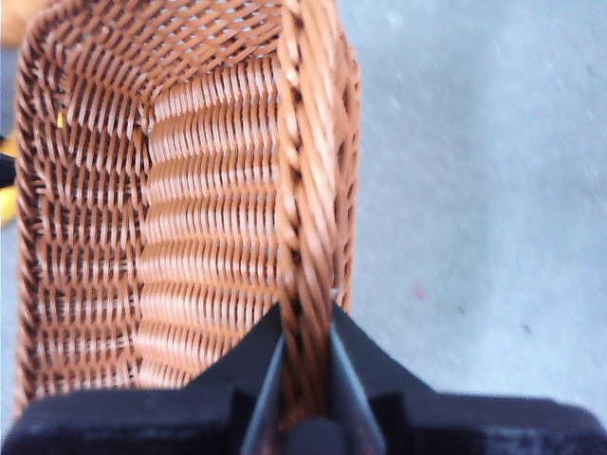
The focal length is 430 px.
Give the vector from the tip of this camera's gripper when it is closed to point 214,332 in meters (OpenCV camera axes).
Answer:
(-0.042, 0.020, 0.052)

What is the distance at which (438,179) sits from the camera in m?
0.38

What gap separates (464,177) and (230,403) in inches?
13.97

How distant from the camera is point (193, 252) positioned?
0.20 metres

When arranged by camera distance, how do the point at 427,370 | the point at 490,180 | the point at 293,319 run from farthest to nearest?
the point at 490,180, the point at 427,370, the point at 293,319

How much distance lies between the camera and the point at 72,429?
0.175ft

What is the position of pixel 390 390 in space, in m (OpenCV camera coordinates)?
(0.015, 0.031, 0.081)

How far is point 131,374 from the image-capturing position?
21.4 centimetres

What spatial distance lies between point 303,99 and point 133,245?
0.535ft

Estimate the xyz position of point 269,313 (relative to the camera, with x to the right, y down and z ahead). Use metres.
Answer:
(-0.011, 0.024, 0.117)

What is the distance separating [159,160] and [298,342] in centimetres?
16.8

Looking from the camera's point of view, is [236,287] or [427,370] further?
[427,370]

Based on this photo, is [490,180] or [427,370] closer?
[427,370]

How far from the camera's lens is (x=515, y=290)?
0.36 meters

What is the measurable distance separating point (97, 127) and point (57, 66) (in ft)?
0.10

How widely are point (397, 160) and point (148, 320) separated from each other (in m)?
0.26

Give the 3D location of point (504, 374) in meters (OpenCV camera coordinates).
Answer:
(0.155, 0.120, 0.346)

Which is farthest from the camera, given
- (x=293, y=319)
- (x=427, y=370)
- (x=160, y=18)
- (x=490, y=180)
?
(x=490, y=180)

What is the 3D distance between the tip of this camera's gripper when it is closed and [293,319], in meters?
0.04

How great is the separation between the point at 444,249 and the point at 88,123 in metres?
0.28

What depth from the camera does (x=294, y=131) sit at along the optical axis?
0.333 ft

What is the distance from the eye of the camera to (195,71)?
21.3cm

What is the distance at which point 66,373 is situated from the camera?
19.7 cm

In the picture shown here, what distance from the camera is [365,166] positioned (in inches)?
15.25

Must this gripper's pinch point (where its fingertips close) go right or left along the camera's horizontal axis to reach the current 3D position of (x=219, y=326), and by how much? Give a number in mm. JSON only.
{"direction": "left", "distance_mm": 39}

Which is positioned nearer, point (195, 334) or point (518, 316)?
point (195, 334)

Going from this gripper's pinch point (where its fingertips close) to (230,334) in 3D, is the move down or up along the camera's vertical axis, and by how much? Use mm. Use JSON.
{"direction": "down", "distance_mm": 20}
